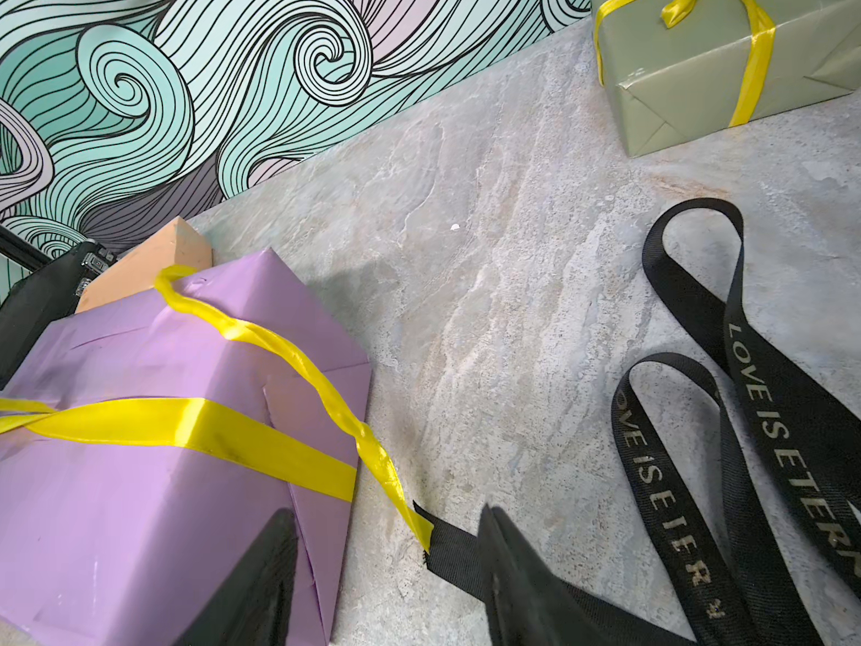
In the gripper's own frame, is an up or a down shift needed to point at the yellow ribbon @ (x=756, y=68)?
Up
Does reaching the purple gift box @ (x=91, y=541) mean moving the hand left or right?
Left
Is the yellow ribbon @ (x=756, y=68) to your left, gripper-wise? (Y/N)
N
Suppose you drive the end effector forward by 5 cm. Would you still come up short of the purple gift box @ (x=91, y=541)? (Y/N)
N
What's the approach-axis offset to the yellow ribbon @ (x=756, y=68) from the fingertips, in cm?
21.8 cm
